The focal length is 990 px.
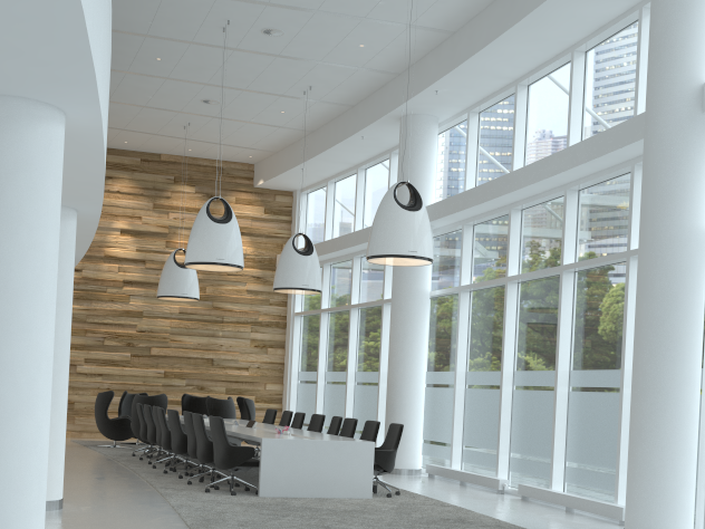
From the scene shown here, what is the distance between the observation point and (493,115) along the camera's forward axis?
16433mm

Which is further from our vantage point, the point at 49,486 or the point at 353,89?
the point at 353,89

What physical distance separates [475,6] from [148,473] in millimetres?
8000

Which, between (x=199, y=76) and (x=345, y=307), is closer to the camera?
(x=199, y=76)

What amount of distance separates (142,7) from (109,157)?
8.87 meters

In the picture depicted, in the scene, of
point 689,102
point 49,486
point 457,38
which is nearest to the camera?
point 49,486

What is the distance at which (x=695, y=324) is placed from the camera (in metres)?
10.1

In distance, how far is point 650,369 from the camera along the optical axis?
1003cm

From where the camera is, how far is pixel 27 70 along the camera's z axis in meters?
5.74

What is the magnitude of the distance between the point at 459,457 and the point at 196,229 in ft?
18.8

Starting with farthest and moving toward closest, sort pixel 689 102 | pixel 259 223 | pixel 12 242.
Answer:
pixel 259 223, pixel 689 102, pixel 12 242

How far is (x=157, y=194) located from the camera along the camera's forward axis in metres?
23.2

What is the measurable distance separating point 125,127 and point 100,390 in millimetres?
5925

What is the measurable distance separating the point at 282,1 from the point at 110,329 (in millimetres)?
10780

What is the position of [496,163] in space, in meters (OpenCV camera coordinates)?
(2.27, -1.56, 16.14)

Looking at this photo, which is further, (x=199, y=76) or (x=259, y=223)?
(x=259, y=223)

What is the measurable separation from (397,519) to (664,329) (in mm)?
3345

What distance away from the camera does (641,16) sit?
1240 cm

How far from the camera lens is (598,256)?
13.0 m

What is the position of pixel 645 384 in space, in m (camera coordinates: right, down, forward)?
(2.93, 1.21, 10.05)

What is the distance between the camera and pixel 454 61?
15079mm

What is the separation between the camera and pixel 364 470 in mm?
12408

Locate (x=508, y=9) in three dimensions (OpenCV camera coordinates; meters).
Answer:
(2.00, -3.27, 13.53)
